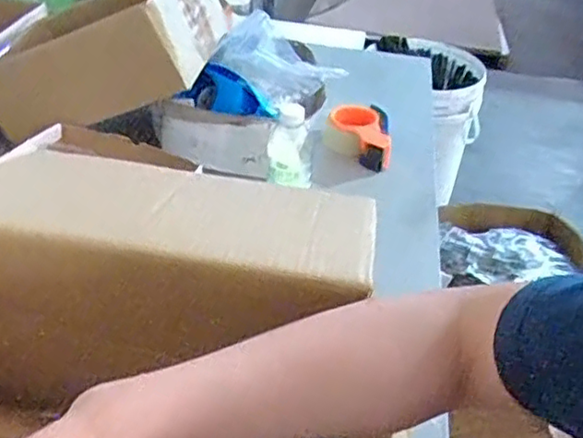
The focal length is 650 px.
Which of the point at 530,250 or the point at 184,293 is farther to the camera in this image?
the point at 530,250

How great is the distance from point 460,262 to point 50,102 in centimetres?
88.4

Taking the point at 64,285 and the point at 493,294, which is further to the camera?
the point at 64,285

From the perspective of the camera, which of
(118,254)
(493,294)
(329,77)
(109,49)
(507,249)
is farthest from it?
(507,249)

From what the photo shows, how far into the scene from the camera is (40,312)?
0.54 m

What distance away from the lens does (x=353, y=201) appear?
0.64 meters

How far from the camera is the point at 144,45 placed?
2.914ft

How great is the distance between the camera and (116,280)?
51.9 centimetres

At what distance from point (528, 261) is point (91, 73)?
959mm

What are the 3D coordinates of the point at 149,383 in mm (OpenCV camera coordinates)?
(-76, 88, 352)

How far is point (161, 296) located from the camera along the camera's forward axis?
20.44 inches

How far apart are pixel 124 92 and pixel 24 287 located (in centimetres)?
48.8

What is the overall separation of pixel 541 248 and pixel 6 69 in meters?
1.13

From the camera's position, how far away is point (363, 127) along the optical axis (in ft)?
3.41

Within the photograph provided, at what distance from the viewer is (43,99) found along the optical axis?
0.98 metres

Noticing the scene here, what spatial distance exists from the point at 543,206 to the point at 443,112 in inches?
60.11

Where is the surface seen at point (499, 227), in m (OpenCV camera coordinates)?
(0.494, 0.021, 1.514)

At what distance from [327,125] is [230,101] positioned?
0.580 feet

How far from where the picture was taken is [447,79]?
1744mm

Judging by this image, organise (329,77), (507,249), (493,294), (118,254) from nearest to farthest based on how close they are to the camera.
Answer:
(493,294) < (118,254) < (329,77) < (507,249)

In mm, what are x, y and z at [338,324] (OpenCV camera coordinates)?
(29, 65, 395)

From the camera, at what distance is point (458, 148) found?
1.62 m

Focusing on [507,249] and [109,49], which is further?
[507,249]
